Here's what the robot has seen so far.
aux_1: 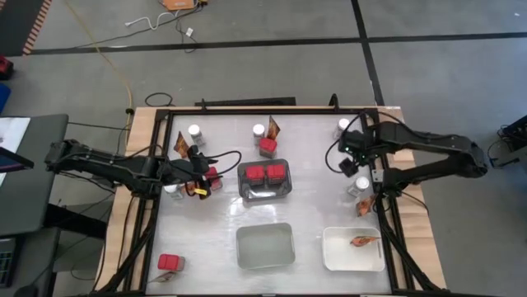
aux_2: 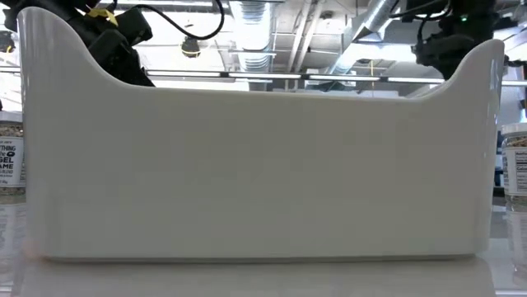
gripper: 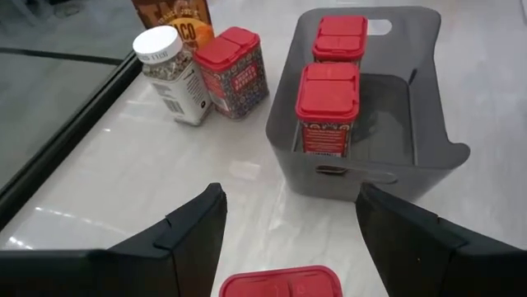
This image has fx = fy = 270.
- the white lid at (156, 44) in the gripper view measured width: 4.8 centimetres
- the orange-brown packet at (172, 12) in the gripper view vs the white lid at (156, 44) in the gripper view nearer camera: The white lid
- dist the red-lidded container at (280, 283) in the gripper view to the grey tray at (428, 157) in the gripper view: 20.6 centimetres
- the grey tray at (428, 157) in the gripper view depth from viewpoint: 26.1 centimetres
